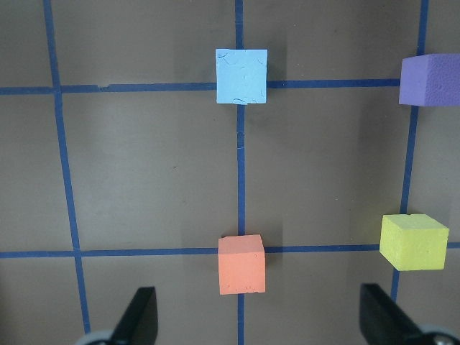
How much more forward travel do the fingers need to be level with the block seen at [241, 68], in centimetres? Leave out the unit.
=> 24.2
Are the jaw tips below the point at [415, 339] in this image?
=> no
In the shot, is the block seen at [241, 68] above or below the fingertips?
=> above
